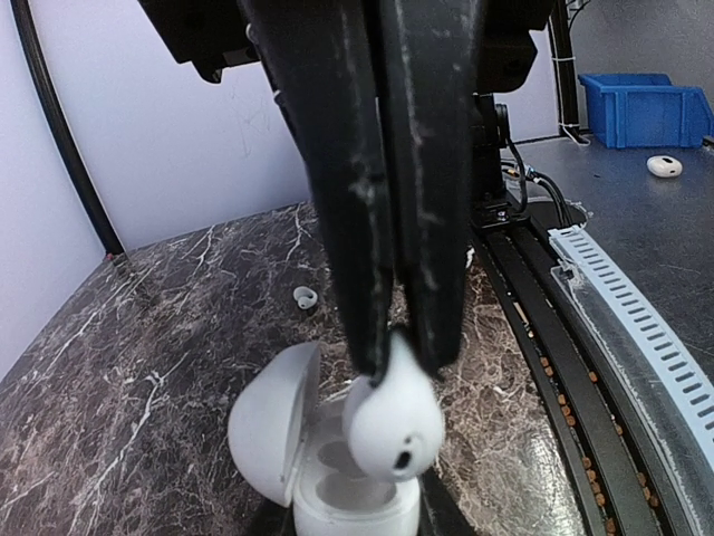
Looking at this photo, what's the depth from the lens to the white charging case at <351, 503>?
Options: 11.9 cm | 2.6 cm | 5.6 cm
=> 5.6 cm
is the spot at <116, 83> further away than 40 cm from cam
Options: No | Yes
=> Yes
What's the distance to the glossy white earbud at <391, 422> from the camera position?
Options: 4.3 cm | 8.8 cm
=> 4.3 cm
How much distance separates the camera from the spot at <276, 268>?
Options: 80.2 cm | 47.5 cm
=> 47.5 cm
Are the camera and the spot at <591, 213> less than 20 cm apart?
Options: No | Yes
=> No
